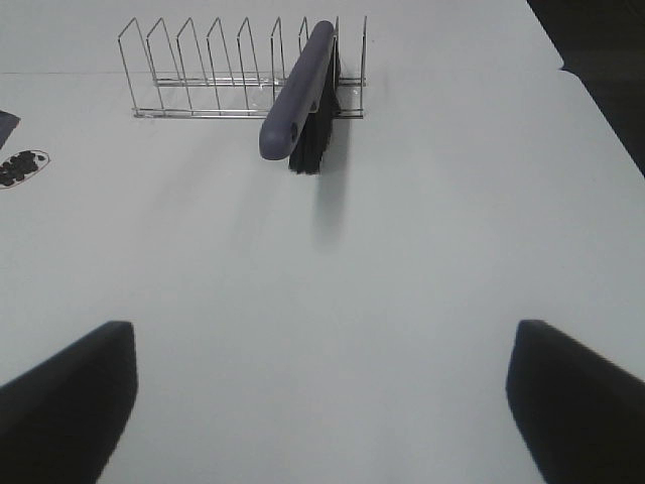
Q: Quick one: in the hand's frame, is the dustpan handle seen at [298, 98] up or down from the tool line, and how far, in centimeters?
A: 1.8 centimetres up.
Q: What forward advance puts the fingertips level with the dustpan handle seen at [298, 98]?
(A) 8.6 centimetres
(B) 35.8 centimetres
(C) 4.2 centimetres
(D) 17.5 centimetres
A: (B) 35.8 centimetres
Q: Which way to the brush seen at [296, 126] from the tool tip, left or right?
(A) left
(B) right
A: (A) left
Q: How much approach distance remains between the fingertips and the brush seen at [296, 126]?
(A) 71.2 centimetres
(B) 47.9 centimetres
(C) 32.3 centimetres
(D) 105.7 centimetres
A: (C) 32.3 centimetres
